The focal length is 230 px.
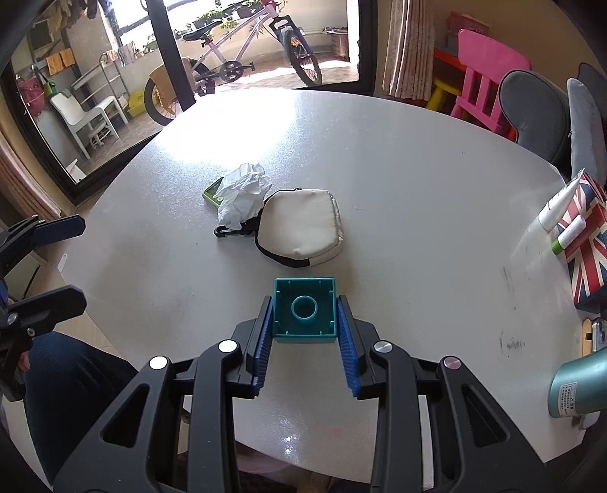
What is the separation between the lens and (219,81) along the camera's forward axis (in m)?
1.16

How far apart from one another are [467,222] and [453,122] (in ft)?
0.82

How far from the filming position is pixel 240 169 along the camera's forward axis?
7.77 inches

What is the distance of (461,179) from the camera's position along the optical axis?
9.57 inches

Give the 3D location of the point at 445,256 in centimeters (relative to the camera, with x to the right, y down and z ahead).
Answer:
(13.5, 1.0, 19.3)

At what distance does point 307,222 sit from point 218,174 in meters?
0.16

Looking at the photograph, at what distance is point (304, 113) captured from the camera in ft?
1.15

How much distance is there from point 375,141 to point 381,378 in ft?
0.99

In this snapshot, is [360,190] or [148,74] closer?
[360,190]

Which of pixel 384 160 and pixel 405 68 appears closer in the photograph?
pixel 384 160

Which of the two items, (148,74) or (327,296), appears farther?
(148,74)

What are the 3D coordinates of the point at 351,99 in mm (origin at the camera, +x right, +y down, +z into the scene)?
(89, -276, 372)

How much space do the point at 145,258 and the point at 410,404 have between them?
27.9 centimetres

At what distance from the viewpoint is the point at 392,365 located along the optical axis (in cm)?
6.8

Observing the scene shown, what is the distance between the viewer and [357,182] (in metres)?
0.25

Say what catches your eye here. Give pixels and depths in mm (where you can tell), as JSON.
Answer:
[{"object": "round white table", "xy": [417, 181], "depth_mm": 245}, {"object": "teal toy brick", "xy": [305, 309], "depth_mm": 117}, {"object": "teal bottle", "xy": [577, 386]}]

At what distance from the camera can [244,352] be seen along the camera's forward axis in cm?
7.8

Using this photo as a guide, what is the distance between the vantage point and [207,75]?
1.08 metres
